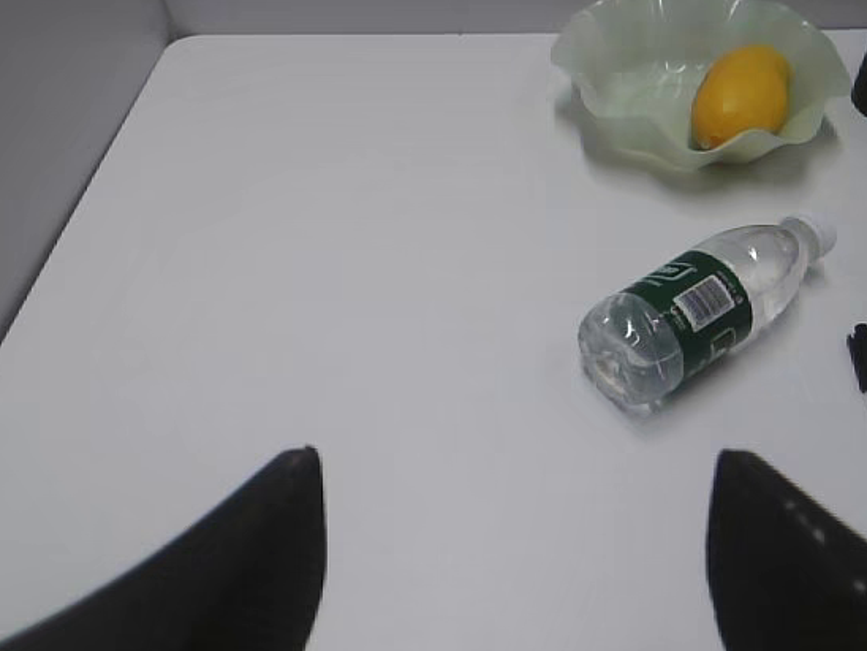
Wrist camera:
The bottle seen at [651, 335] is at a depth of 0.39m.
By my estimate, the black pen seen at [866, 357] is 0.44m from the camera.
The physical width of the bottle seen at [651, 335] comes out to 0.06m.
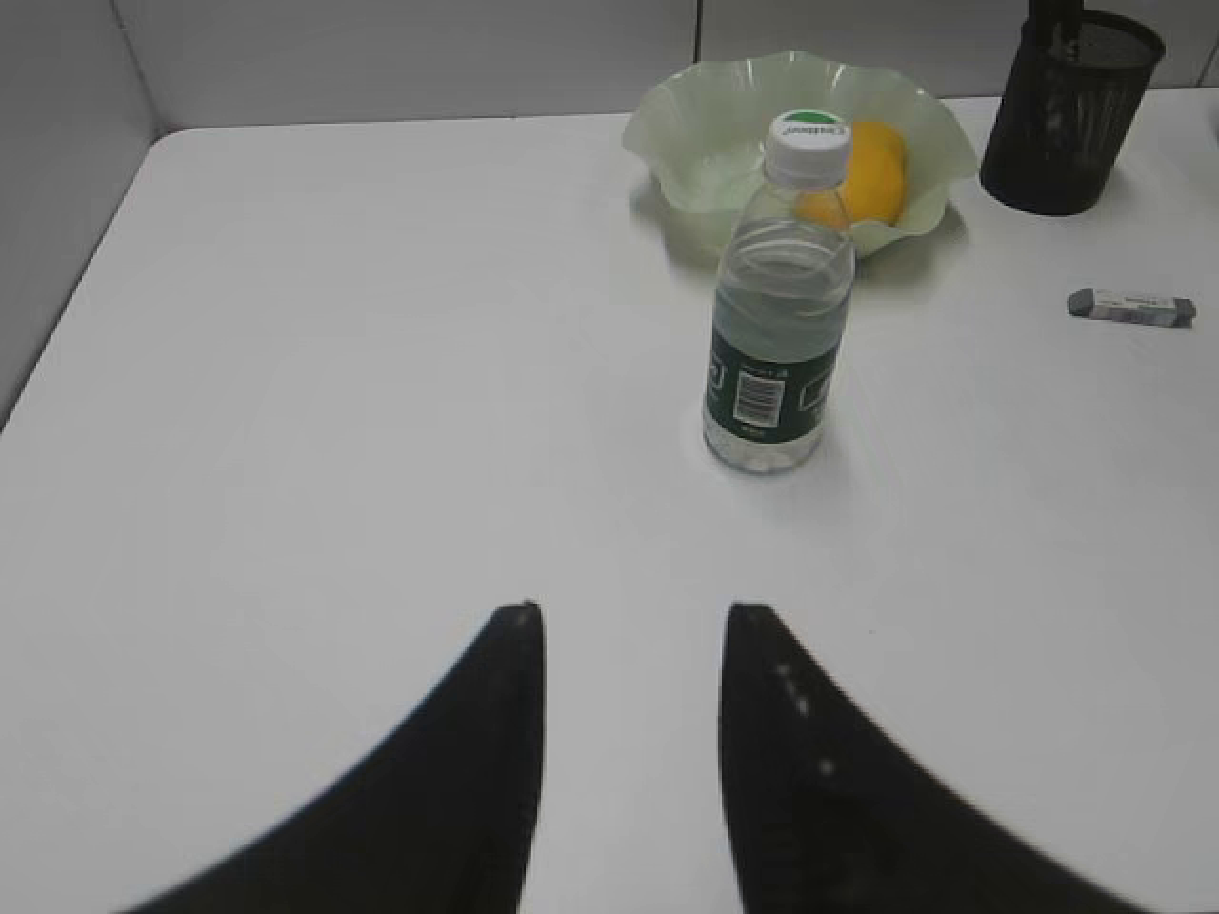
The bottle seen at [789, 258] is at a depth of 0.38m.
